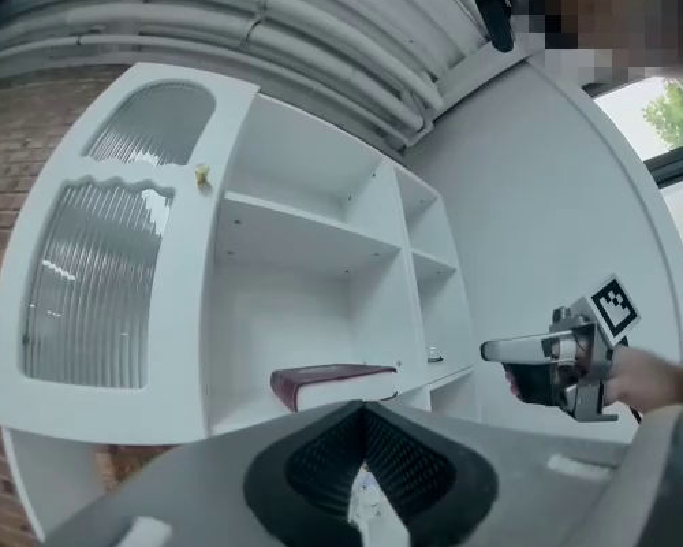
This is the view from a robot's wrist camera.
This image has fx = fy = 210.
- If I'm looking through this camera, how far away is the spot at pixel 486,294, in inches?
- 31.4 in
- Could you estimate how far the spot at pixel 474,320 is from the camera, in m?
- 0.822 m
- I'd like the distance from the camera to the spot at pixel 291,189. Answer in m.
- 0.662 m
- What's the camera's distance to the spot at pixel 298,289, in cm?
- 56.2 cm
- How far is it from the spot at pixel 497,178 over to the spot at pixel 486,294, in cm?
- 58.8 cm
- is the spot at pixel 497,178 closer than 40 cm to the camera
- No
